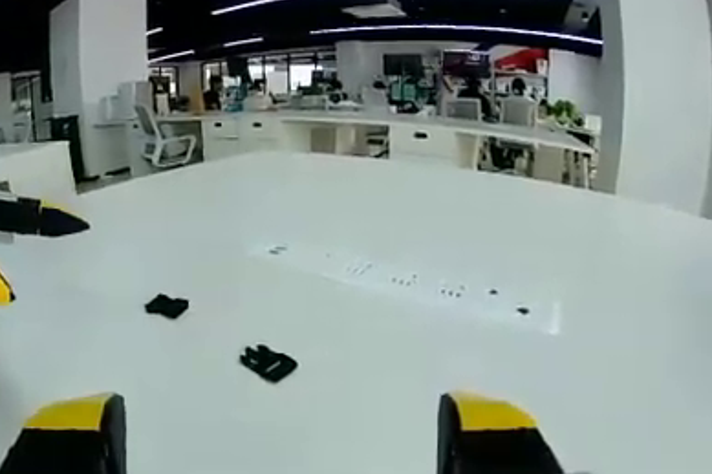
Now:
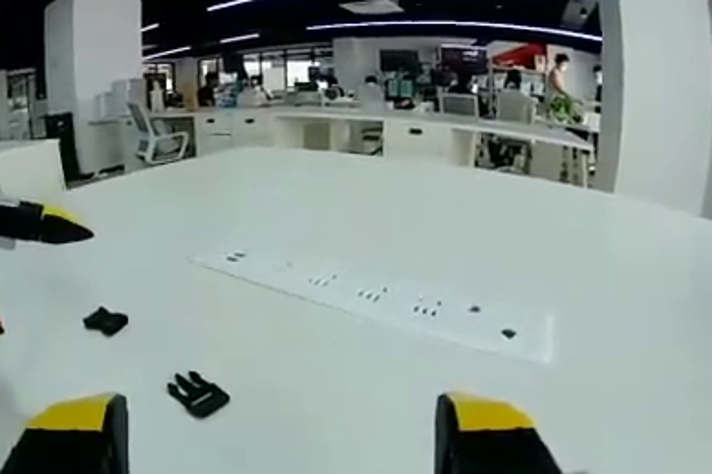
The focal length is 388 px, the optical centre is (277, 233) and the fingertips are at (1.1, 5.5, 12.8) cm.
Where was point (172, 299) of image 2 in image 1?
[216, 288]
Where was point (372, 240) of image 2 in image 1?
[393, 236]
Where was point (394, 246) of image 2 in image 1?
[414, 241]
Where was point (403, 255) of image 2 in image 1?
[423, 248]
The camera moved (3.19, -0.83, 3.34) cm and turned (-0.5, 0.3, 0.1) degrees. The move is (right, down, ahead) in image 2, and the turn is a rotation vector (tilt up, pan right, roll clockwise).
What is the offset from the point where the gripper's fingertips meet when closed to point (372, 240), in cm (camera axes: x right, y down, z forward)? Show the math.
Match in image 1: (393, 236)
Lens distortion: too large to triangulate
Depth by eye ≈ 36.2 cm
Right of the camera = (x - centre x) * depth / focal length = (372 - 277) * 36.2 / 388 = 8.9 cm
Down from the camera = (y - centre y) * depth / focal length = (240 - 233) * 36.2 / 388 = 0.7 cm
From the fingertips = (right, down, depth) - fingertips = (8.9, 0.7, 36.2) - (1.1, 5.5, 12.8) = (7.8, -4.8, 23.4) cm
Between the fingers? no
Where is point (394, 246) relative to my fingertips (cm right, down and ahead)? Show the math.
Match in image 1: (414, 241)
Lens distortion: too large to triangulate
Depth by eye ≈ 34.9 cm
Right of the camera ≈ 10.8 cm
Down from the camera ≈ 1.2 cm
From the fingertips = (right, down, depth) - fingertips = (10.8, 1.2, 34.9) - (1.1, 5.5, 12.8) = (9.7, -4.3, 22.1) cm
Between the fingers? no
